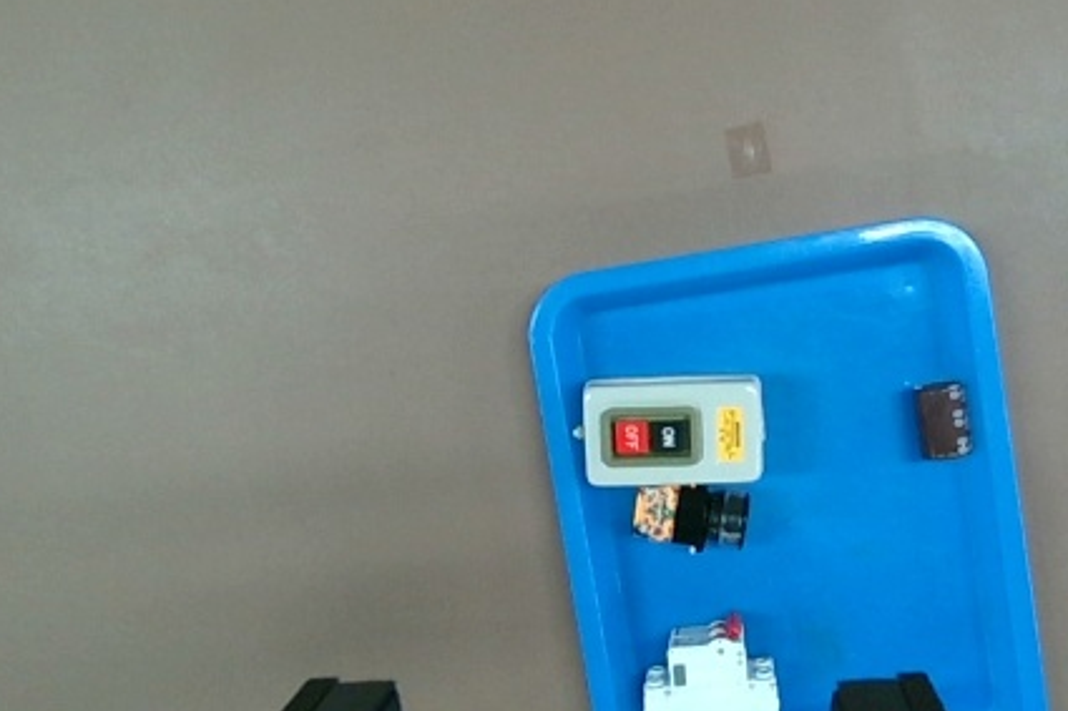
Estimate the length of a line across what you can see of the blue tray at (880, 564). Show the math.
True span ~ 26.2 cm
Opposite edges: (570, 556), (1017, 488)
Apparent span = sqrt((1017 - 570)**2 + (556 - 488)**2) = 452 px
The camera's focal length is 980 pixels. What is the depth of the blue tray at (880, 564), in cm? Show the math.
Depth = focal length * true span / apparent span = 980 * 26.2 / 452 = 56.8 cm
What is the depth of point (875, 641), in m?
0.597
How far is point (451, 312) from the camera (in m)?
0.590
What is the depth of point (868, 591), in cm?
59.4
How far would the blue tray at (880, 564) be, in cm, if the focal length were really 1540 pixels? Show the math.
Depth = focal length * true span / apparent span = 1540 * 26.2 / 452 = 89.3 cm
